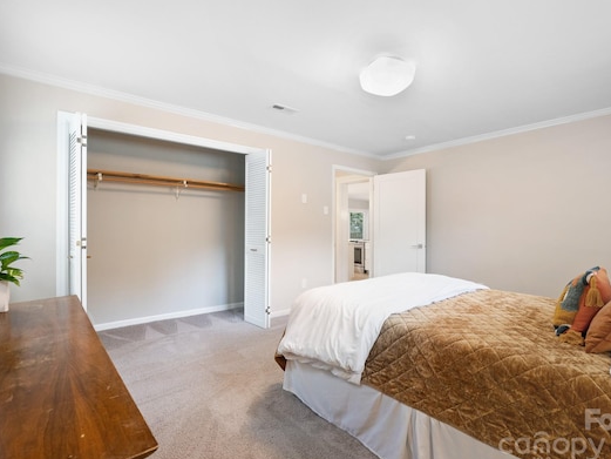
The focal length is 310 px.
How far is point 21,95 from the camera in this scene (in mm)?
2762

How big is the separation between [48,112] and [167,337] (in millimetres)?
2368

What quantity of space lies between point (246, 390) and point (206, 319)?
1.96 m

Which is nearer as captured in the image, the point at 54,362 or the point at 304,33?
the point at 54,362

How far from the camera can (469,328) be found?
151cm

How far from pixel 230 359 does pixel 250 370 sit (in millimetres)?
308

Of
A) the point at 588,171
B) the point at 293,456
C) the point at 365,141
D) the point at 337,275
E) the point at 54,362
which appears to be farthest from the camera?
the point at 337,275

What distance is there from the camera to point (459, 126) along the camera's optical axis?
3706mm

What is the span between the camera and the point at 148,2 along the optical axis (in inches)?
73.7

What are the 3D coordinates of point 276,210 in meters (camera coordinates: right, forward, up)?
(-0.37, 4.22, 0.25)

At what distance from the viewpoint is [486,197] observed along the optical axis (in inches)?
157

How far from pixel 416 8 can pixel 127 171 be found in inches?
140

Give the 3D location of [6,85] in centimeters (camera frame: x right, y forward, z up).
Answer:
(-238, 271, 116)

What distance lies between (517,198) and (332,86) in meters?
2.74

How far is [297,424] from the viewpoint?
1.93 meters

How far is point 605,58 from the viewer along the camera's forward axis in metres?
2.15

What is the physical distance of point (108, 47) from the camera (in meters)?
2.35

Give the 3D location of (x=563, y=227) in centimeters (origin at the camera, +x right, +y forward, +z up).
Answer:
(297, 335, 3)

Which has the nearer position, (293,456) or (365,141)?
(293,456)

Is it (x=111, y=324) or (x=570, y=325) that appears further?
(x=111, y=324)

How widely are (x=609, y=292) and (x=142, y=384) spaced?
3.04 metres

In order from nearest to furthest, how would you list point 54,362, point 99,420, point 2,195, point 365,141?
point 99,420 → point 54,362 → point 2,195 → point 365,141

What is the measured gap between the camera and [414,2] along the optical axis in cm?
171
